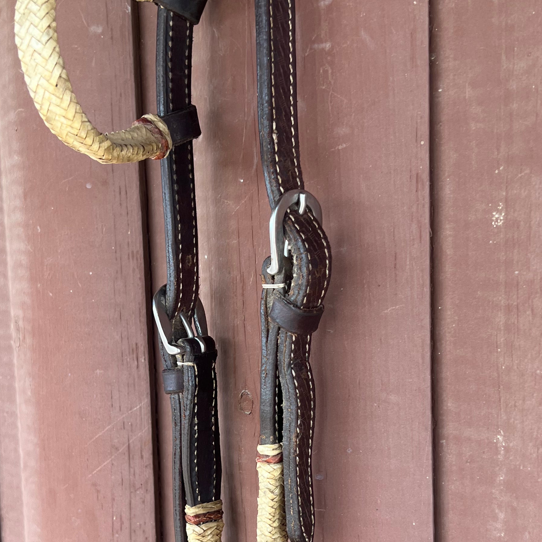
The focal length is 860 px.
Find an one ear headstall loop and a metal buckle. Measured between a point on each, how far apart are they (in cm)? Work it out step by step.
One ear headstall loop: at (292, 307), depth ≈ 40.1 cm
Metal buckle: at (278, 221), depth ≈ 40.1 cm
Difference across the image ≈ 4.0 cm
Depth difference = 40.1 - 40.1 = 0.0 cm
Straight-line distance = sqrt(difference across the image^2 + depth difference^2) = sqrt(4.0^2 + 0.0^2) = 4.0 cm
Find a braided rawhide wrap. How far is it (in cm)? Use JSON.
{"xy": [52, 63], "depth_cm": 38.3}
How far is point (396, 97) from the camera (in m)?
0.408
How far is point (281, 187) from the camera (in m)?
0.401
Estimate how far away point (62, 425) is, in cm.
53.8
